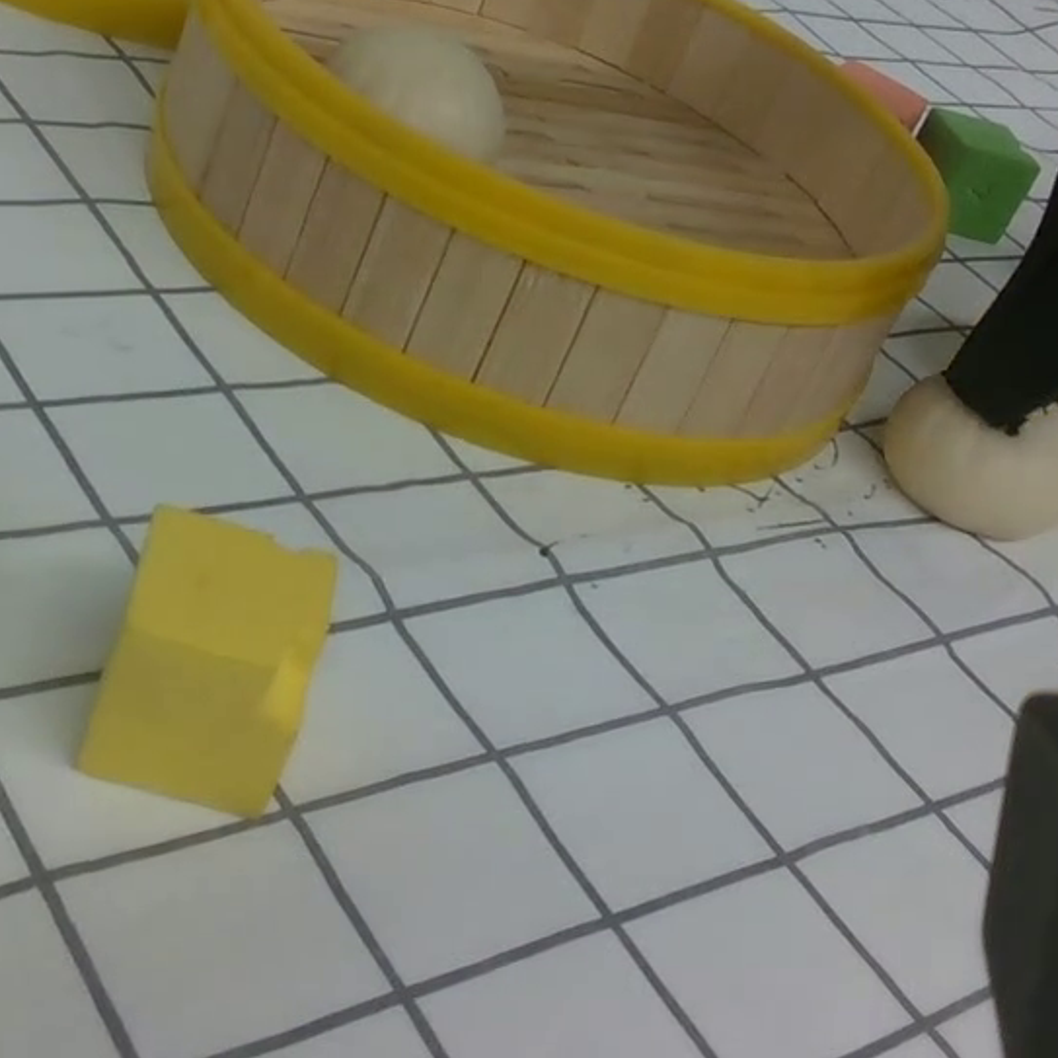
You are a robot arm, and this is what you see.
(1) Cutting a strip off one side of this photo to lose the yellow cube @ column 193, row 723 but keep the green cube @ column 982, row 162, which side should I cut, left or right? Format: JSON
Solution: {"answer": "left"}
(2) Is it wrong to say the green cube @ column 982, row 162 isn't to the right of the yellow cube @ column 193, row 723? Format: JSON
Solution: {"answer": "yes"}
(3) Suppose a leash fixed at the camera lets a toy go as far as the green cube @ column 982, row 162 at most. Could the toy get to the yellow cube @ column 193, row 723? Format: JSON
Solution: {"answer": "yes"}
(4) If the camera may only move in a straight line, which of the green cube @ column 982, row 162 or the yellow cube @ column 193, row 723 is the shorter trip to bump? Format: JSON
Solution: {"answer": "the yellow cube"}
